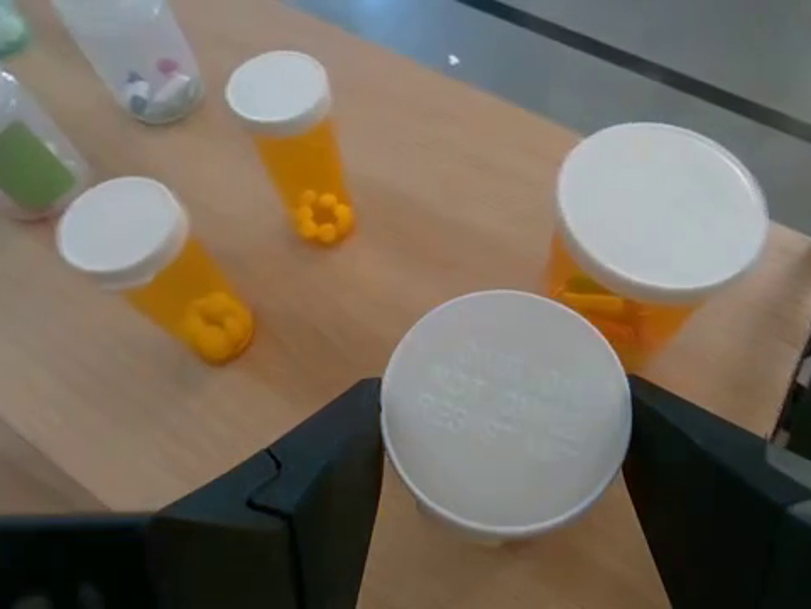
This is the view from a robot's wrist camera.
Were the orange bottles at [156, 268] swapped with the white-capped bottle at [506, 411], would the orange bottles at [156, 268] move toward the left side of the frame?
a: yes
b: no
-> b
Suppose the image is rotated so its right edge becomes the top edge. Would the orange bottles at [156, 268] be below or above the white-capped bottle at [506, 411]?
a: below
b: above
-> a
After turning the picture upside down, would the white-capped bottle at [506, 411] end up nearer the top edge than the orange bottles at [156, 268]?
a: yes
b: no
-> a
